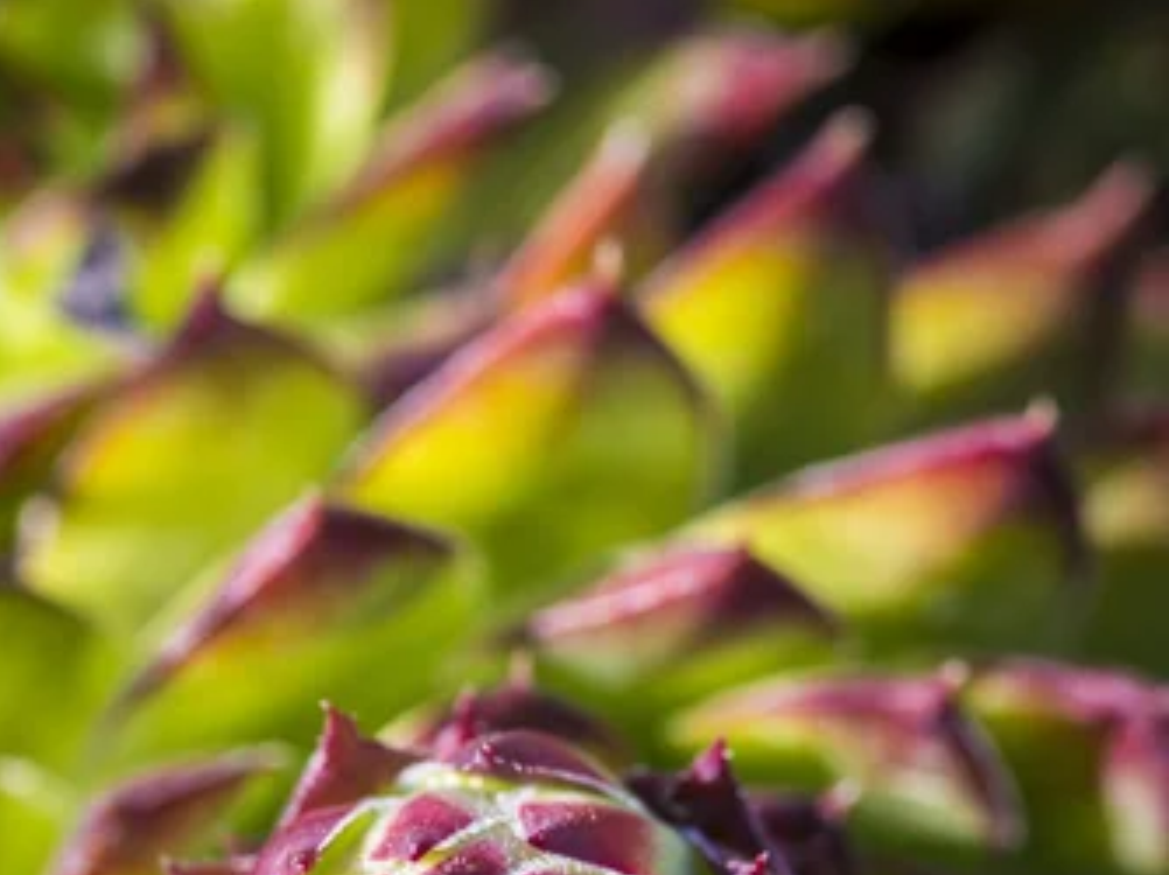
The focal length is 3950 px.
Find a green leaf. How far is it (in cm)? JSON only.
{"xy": [306, 638], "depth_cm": 15.9}
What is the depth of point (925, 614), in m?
0.17
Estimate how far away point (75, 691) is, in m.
0.17
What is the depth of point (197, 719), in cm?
16.1
